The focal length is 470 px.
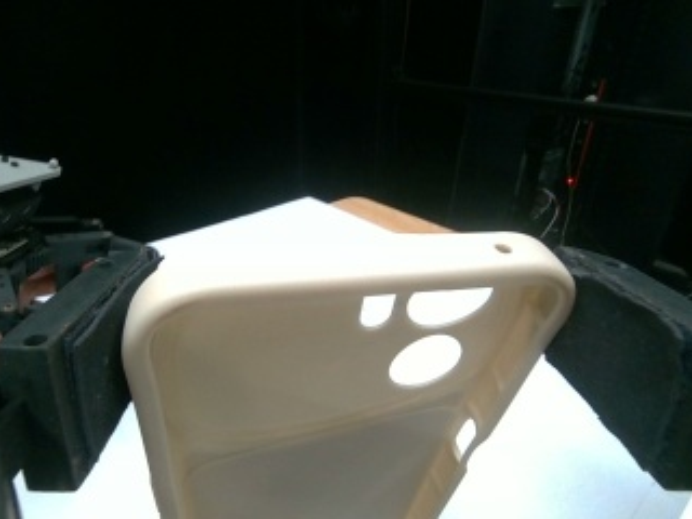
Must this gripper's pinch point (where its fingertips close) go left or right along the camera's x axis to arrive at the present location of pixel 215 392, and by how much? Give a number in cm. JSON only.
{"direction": "left", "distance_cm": 2.4}

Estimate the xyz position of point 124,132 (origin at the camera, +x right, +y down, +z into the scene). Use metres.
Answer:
(-0.531, -0.304, 1.087)

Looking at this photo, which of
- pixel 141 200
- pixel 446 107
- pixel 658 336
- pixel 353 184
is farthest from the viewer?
pixel 353 184

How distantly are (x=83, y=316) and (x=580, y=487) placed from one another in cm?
30.0

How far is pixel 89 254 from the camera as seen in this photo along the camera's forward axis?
0.339 m

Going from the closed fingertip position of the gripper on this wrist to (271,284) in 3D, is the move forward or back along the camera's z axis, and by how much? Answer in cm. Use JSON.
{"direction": "back", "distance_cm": 4.2}

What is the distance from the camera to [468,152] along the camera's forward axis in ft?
5.013

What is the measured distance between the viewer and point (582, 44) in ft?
6.050

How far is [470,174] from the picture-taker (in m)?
1.573

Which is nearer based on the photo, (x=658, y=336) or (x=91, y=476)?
(x=658, y=336)

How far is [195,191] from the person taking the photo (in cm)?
129.6

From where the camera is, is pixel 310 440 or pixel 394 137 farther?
pixel 394 137

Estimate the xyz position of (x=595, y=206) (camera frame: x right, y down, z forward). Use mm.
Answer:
(965, -206, 1890)

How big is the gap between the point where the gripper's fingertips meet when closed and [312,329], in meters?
0.032

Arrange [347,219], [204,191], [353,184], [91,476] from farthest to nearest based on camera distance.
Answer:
[353,184], [204,191], [347,219], [91,476]

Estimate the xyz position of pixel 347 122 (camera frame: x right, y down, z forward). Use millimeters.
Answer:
(2, -478, 1638)

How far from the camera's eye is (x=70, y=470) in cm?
6.7

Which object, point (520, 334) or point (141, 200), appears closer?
point (520, 334)

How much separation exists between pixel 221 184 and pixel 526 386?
45.83 inches

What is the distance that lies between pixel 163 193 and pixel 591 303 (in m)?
1.260

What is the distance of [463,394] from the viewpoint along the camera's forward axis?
0.106 m

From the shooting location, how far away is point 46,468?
0.219 ft

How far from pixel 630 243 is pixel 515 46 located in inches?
31.43

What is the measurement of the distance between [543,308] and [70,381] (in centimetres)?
8.1

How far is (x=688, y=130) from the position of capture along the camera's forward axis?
3.156ft

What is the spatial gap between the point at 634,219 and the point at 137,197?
1.613 meters

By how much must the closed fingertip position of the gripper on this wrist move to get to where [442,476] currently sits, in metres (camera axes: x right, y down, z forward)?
(0.024, 0.050, 0.011)
